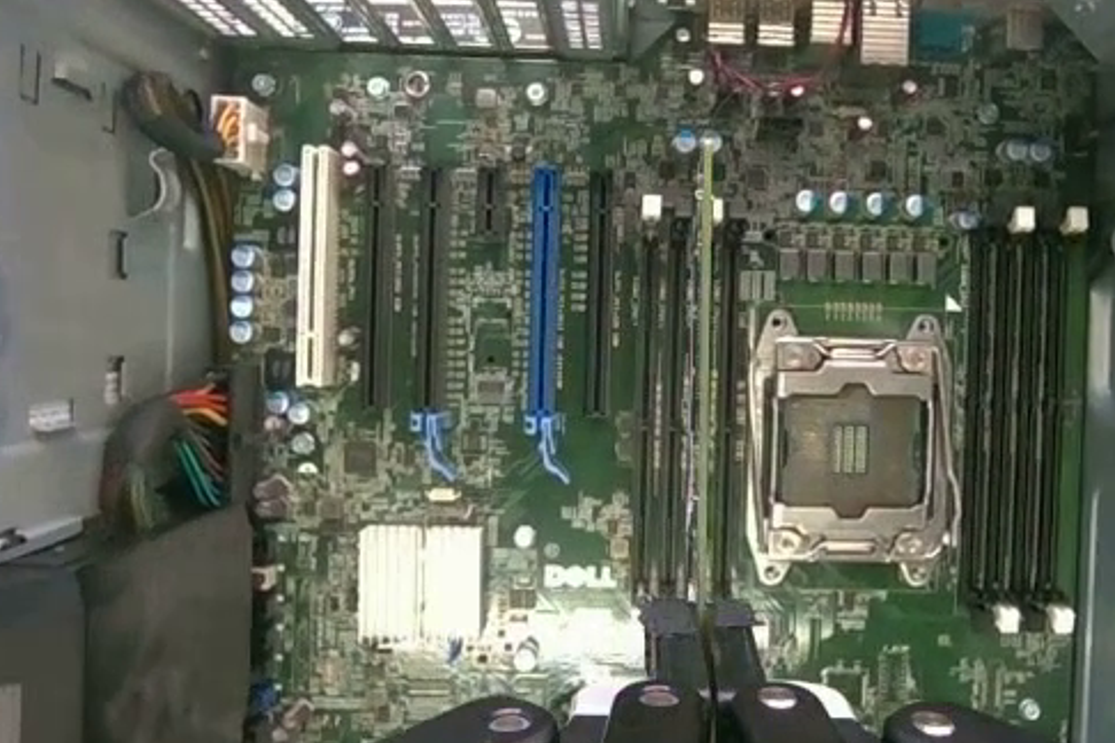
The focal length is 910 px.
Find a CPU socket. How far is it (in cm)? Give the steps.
Pixel: (854, 485)
Edges: (853, 338), (853, 560)
Apparent size = 560 − 338 = 222 px
True size ≈ 8.4 cm
Depth = focal length × true size ÷ apparent size = 910 × 8.4 ÷ 222 = 34.4 cm
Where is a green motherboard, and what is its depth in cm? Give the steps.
Pixel: (579, 264)
Edges: (270, 414), (1079, 376)
Apparent size = √((1079 − 270)² + (414 − 376)²) = 810 px
True size ≈ 30.4 cm
Depth = focal length × true size ÷ apparent size = 910 × 30.4 ÷ 810 = 34.2 cm
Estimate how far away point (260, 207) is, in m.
0.333
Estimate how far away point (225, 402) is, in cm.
31.0
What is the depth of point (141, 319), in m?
0.287
